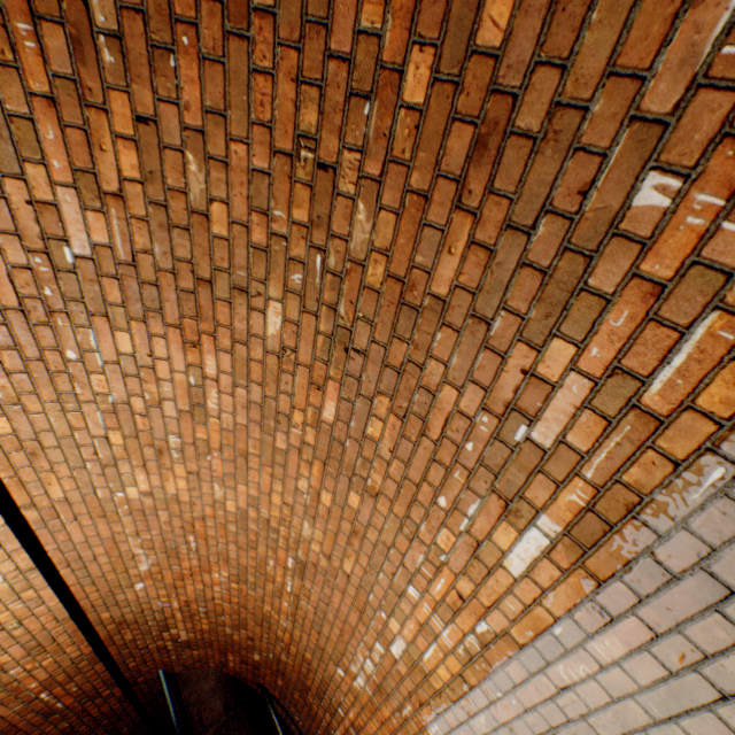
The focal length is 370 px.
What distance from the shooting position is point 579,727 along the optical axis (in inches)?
58.9

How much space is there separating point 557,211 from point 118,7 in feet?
5.23

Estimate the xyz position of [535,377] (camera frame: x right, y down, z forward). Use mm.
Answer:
(562, 33, 1228)

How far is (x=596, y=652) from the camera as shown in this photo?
4.42 feet

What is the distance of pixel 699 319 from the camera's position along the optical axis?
2.90 feet

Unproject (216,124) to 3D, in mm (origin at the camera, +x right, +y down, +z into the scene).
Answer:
(-577, -928, 1403)

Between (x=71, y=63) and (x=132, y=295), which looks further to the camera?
(x=132, y=295)

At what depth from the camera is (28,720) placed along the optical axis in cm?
390

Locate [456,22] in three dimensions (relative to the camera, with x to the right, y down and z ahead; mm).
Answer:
(246, -953, 1015)

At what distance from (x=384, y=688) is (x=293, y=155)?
11.8 feet

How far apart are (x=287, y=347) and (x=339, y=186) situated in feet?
2.71

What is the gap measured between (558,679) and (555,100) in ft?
6.81

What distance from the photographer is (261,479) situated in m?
2.59

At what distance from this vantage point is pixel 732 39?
2.39 feet

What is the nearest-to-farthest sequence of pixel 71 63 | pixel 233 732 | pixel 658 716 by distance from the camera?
pixel 658 716 → pixel 71 63 → pixel 233 732

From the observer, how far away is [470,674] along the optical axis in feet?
6.45

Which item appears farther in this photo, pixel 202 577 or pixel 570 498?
pixel 202 577

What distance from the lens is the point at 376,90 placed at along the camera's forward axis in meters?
1.19

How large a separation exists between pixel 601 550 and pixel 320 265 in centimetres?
148

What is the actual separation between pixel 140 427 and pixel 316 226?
1.86 meters

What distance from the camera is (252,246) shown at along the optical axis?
1.64m

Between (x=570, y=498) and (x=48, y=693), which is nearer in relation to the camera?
(x=570, y=498)

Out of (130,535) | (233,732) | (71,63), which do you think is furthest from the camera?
(233,732)
